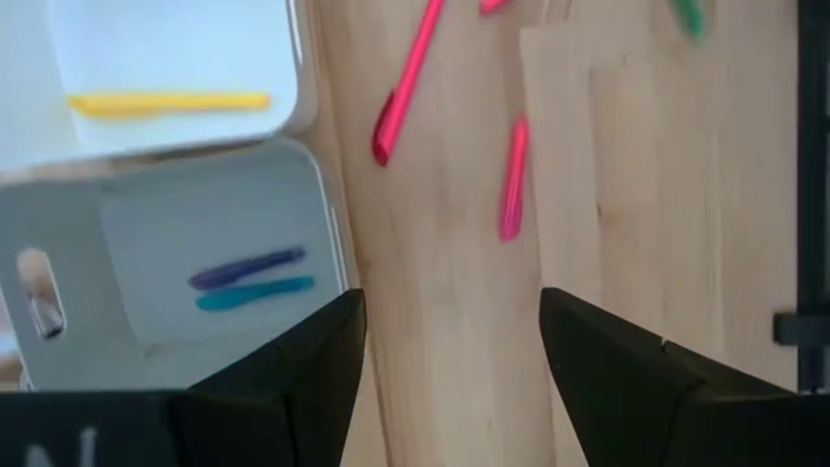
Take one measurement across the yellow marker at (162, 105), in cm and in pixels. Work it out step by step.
Physical size ≈ 14.2 cm
Opposite edges: (69, 105), (269, 105)
Size in pixels = 269 − 69 = 200 px
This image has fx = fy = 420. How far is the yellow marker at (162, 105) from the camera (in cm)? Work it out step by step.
Distance from the camera = focal length × physical size / size in pixels = 420 × 14.2 / 200 = 29.8 cm
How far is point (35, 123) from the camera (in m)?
0.282
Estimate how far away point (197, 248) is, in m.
0.313
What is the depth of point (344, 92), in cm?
30.0
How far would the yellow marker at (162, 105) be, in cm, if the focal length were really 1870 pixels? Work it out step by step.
Distance from the camera = focal length × physical size / size in pixels = 1870 × 14.2 / 200 = 132.8 cm
